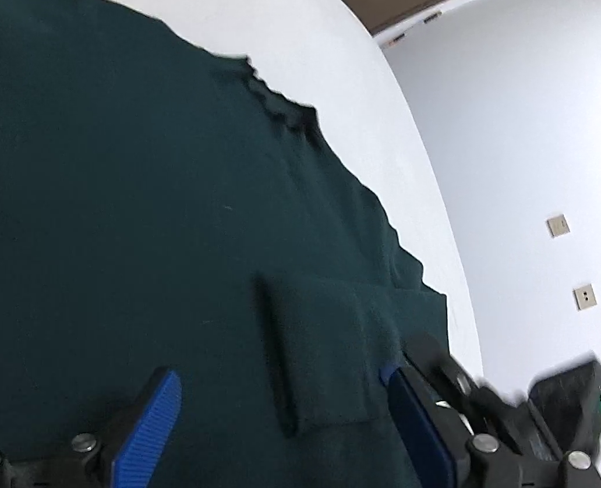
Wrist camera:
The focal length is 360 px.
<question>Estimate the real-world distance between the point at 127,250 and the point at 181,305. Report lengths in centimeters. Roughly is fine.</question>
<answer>about 4 cm</answer>
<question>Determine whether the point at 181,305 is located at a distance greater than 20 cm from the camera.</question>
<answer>nope</answer>
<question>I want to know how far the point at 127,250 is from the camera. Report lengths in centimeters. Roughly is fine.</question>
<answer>about 14 cm</answer>
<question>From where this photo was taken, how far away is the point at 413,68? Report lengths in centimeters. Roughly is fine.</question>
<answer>about 232 cm</answer>
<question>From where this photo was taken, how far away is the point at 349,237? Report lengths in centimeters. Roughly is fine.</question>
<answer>about 32 cm</answer>
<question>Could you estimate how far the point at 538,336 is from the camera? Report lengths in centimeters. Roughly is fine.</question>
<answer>about 122 cm</answer>
